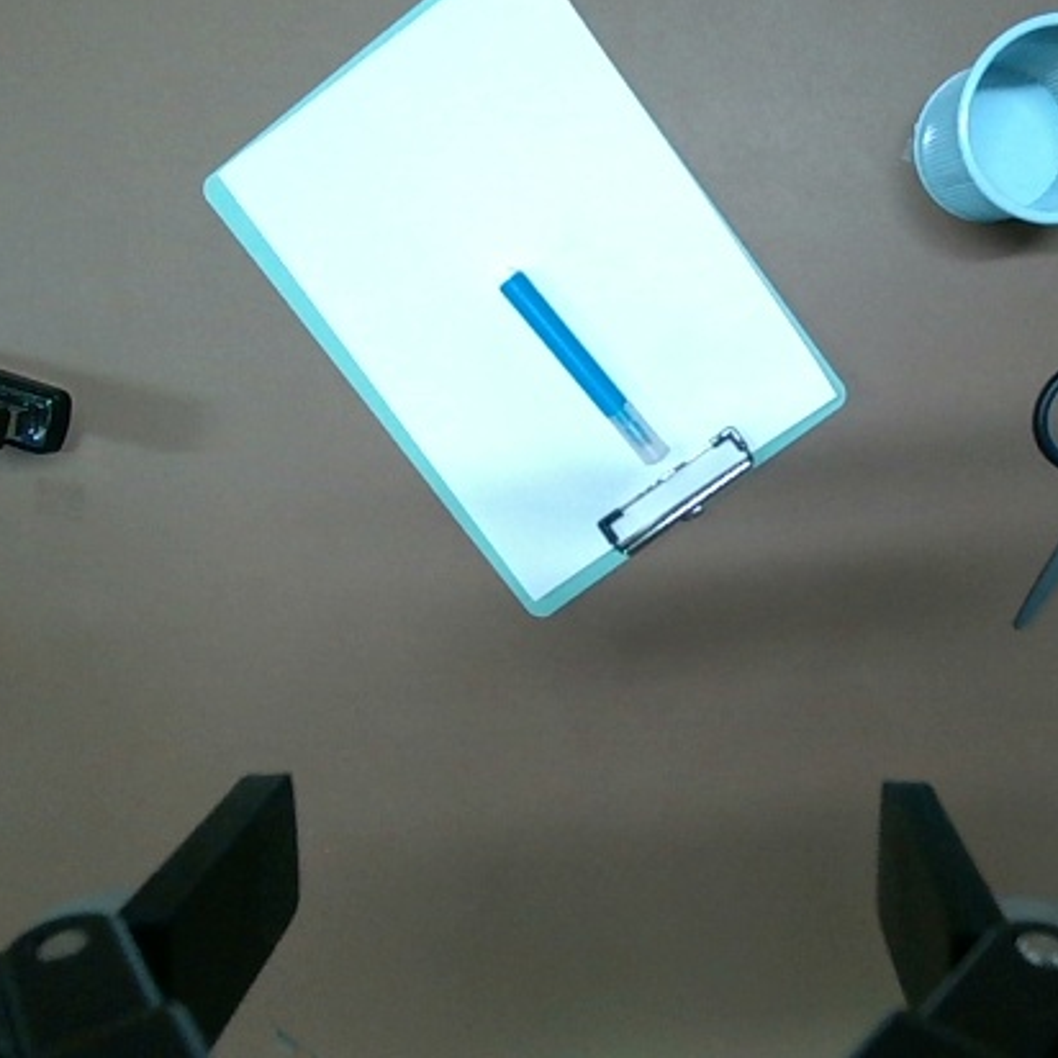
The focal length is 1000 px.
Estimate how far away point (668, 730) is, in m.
0.587
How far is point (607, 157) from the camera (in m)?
0.536
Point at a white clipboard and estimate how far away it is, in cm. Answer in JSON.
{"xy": [414, 160], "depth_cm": 53.9}
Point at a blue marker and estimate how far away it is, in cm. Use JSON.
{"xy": [581, 365], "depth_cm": 54.3}
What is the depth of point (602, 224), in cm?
54.1
